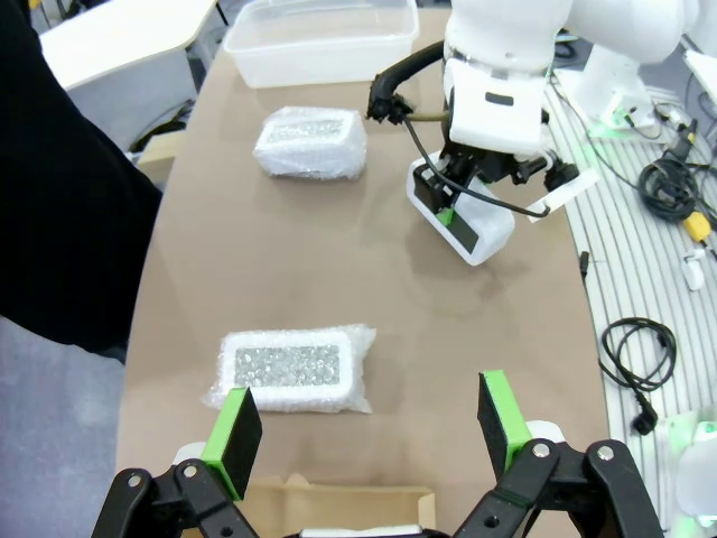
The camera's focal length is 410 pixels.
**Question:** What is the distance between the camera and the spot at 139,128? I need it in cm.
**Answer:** 196.6 centimetres

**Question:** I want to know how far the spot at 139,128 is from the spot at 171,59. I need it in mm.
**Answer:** 645 millimetres

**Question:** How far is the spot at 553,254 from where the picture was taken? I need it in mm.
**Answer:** 496 millimetres

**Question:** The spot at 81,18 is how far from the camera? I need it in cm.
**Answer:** 104.3 centimetres

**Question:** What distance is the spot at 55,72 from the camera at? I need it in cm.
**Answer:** 86.9 centimetres

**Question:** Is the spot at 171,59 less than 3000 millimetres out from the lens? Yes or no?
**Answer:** Yes

